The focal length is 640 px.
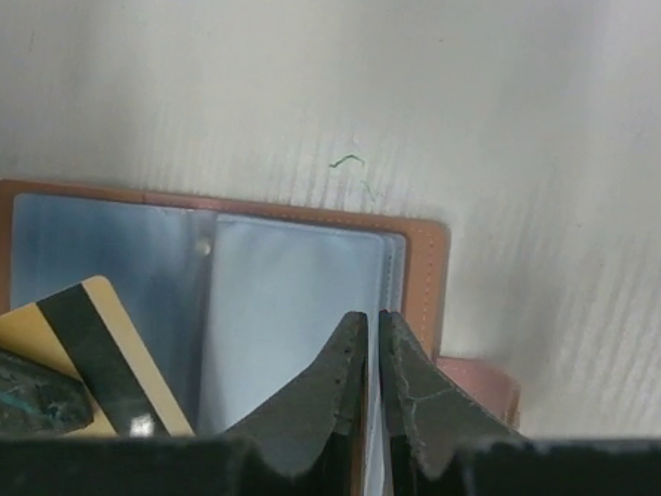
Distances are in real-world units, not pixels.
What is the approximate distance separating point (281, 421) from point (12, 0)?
0.700 ft

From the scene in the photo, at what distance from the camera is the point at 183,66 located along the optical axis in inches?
8.50

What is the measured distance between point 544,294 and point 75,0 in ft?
0.60

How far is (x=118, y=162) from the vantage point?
0.23 m

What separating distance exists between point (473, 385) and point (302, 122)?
9.7 centimetres

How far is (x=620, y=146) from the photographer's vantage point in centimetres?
17.6

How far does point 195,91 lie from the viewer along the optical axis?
0.707 ft

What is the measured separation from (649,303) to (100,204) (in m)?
0.18

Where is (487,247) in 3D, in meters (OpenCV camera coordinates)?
(0.047, 0.000, 0.190)

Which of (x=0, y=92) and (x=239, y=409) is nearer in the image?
(x=239, y=409)

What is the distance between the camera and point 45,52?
0.23 metres

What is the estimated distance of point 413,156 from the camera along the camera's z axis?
0.20 meters

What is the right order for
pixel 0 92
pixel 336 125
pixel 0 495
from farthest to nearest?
pixel 0 92, pixel 336 125, pixel 0 495

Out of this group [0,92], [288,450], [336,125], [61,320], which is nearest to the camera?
[288,450]

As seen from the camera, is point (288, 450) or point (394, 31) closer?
point (288, 450)

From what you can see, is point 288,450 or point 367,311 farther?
point 367,311

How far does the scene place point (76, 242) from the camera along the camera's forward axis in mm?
226

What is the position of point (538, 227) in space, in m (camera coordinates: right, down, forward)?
(0.061, -0.006, 0.185)

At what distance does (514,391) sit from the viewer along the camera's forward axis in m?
0.19

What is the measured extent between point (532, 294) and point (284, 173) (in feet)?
0.28

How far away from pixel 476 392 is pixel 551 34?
0.11m

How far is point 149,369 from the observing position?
7.30 inches

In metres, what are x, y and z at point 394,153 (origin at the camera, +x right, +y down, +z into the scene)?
(0.020, -0.029, 0.197)
